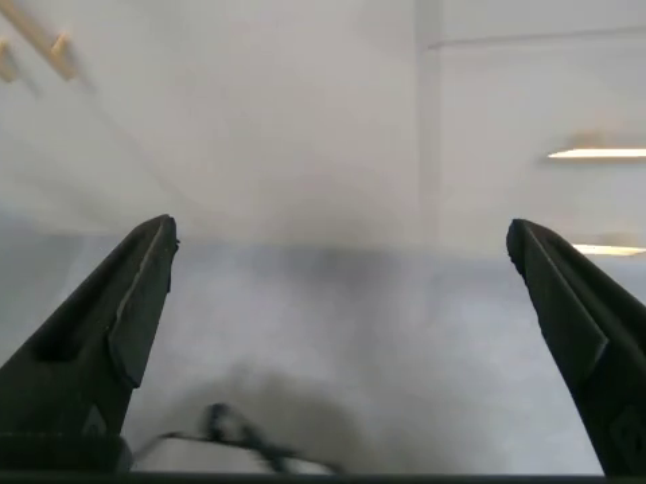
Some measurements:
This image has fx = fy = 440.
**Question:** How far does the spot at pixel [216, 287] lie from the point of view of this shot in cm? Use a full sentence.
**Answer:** Seen from the camera, the spot at pixel [216, 287] lies at a depth of 93.3 centimeters.

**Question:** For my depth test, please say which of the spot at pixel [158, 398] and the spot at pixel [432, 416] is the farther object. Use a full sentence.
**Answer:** Ranking the spot at pixel [158, 398] and the spot at pixel [432, 416] by depth, the farther comes out as the spot at pixel [158, 398].

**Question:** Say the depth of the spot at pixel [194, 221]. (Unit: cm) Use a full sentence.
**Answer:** The spot at pixel [194, 221] is at a depth of 78.9 centimeters.

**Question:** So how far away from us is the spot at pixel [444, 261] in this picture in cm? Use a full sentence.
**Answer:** The photo places the spot at pixel [444, 261] at a depth of 84.3 centimeters.

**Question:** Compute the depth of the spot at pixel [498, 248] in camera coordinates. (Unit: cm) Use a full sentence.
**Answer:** The scene depth at the spot at pixel [498, 248] is 69.3 centimeters.

